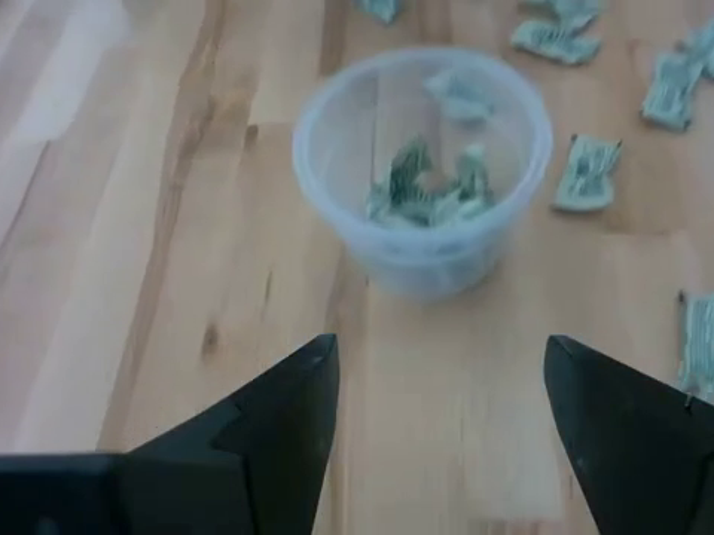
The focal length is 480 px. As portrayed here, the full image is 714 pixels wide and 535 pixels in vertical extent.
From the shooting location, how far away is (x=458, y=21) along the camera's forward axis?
35.7 centimetres

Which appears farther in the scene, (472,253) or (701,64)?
(701,64)

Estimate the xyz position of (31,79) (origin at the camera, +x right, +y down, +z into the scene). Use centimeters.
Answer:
(-24.9, -14.5, 39.3)

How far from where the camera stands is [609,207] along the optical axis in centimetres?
26.2

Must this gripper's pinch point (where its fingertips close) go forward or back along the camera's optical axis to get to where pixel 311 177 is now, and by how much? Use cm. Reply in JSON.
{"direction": "forward", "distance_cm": 8.9}

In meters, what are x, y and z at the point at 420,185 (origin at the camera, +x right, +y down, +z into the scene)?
(0.034, -0.045, 0.259)

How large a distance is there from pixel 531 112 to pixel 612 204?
10.3cm

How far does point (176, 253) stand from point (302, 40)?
193 mm

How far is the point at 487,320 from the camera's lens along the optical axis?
0.792 ft

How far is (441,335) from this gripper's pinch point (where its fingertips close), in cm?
13.7

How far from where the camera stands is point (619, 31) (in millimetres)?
327

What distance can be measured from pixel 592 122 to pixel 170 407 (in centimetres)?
29.4

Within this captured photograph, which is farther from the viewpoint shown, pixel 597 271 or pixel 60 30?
pixel 60 30

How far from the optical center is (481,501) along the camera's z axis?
20.3cm

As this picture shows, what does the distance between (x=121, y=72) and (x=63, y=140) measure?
0.234ft

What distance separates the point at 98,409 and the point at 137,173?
154mm

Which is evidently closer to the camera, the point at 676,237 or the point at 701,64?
the point at 676,237

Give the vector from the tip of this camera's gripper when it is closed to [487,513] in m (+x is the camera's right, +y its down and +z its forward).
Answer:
(0.036, 0.085, 0.092)

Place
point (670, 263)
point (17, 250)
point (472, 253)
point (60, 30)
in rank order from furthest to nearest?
1. point (60, 30)
2. point (17, 250)
3. point (670, 263)
4. point (472, 253)

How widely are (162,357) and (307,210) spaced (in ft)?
0.372

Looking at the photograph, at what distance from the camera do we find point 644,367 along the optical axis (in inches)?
8.54

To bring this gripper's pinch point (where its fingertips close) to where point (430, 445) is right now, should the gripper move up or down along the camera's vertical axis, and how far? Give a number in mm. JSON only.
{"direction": "down", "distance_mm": 61}

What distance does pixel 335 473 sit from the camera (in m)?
0.219

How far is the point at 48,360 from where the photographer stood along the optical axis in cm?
27.1

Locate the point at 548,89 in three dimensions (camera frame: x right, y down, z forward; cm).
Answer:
(12.7, -11.8, 31.1)

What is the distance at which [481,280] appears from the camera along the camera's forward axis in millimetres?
252

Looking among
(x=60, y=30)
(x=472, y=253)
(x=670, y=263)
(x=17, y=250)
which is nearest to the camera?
(x=472, y=253)
